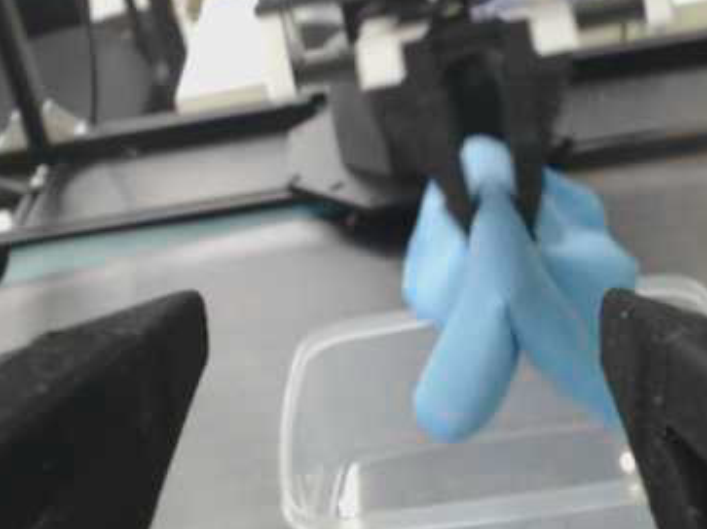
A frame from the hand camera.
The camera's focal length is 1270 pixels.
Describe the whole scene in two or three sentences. Seen past two dark gripper fingers at the left and right edges, another black gripper pinches a limp, light blue item over a clear, open plastic container. The container sits on a smooth grey surface. Behind it are a black metal frame and some blurry white objects.
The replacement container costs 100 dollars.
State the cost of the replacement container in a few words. 100 dollars
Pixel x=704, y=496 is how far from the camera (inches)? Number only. 5.0
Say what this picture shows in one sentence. A black robotic gripper holds a soft, light blue item above a clear plastic container on a grey surface.
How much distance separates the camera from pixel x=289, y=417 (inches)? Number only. 19.6
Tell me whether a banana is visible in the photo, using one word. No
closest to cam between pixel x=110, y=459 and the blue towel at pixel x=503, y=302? pixel x=110, y=459
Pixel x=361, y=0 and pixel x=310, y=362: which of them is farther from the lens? pixel x=310, y=362
